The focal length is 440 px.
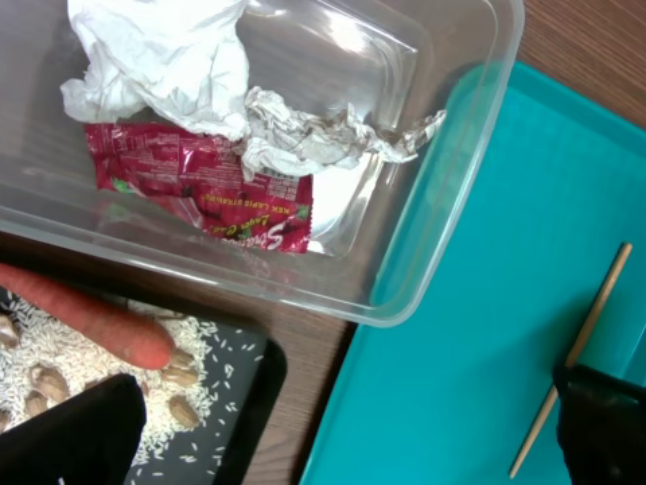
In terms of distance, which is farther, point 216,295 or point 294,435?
point 294,435

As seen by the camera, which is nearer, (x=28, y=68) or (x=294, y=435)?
(x=28, y=68)

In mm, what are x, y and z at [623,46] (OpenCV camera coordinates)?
(247, -161, 340)

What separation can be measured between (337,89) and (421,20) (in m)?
0.08

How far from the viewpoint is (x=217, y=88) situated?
256mm

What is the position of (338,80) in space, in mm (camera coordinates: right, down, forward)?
(11, -110, 297)

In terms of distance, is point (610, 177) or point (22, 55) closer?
point (22, 55)

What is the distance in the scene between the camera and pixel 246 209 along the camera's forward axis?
0.27 m

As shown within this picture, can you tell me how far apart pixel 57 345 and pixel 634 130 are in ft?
1.50

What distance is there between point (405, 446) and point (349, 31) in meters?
0.33

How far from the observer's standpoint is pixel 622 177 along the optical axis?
14.20 inches

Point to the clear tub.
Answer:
[365,54]

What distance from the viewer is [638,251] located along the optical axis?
37.9cm

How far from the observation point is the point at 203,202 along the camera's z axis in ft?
0.90

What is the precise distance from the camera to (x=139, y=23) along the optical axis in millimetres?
238

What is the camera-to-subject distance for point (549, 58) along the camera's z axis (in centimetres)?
32.9

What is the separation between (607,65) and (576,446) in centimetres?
36.4

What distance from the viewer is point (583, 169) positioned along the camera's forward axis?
1.152ft
